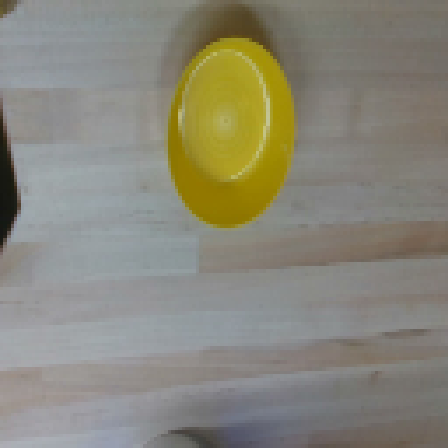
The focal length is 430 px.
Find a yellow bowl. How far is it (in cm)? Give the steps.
Position in the image: (232, 131)
Edges: (169, 133), (292, 133)
Span in the image = 292 - 169 = 123 px
Real span ≈ 11.1 cm
Distance from the camera = focal length * real span / span in the image = 430 * 11.1 / 123 = 38.8 cm
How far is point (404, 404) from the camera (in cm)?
57.2
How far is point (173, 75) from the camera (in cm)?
38.5
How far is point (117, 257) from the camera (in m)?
0.430
